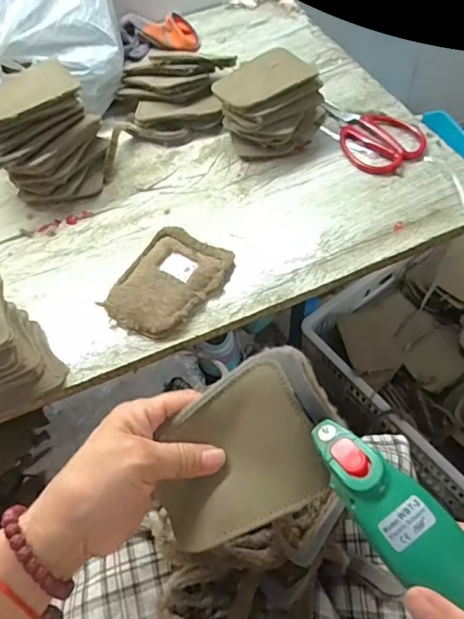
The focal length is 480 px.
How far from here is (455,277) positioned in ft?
3.01

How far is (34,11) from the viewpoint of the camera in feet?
2.00

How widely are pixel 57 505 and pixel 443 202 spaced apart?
1.663 feet

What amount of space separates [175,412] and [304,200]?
35.2 cm

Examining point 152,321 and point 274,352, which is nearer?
point 274,352

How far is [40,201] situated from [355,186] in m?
0.38

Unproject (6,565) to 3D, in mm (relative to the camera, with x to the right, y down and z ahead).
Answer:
(-120, 136, 257)

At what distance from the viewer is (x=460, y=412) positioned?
32.44 inches

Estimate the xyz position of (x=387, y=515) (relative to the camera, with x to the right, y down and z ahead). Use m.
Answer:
(0.077, 0.103, 0.242)

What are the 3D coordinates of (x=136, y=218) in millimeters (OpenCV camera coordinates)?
(-114, -108, 577)

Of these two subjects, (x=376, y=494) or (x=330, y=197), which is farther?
(x=330, y=197)

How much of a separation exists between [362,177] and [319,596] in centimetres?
45.2

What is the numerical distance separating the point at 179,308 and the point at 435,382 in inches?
23.00

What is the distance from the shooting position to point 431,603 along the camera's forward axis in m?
0.22

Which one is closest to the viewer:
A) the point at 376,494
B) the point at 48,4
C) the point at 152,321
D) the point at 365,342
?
the point at 376,494

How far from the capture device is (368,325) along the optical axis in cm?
83.6

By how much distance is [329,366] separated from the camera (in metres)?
0.89

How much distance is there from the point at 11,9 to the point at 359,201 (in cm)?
48.2

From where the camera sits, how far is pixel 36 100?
0.53m

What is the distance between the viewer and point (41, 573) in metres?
0.26

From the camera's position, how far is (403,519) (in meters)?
0.24

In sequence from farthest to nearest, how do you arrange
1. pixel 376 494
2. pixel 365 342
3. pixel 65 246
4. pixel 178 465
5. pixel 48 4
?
pixel 365 342, pixel 48 4, pixel 65 246, pixel 178 465, pixel 376 494
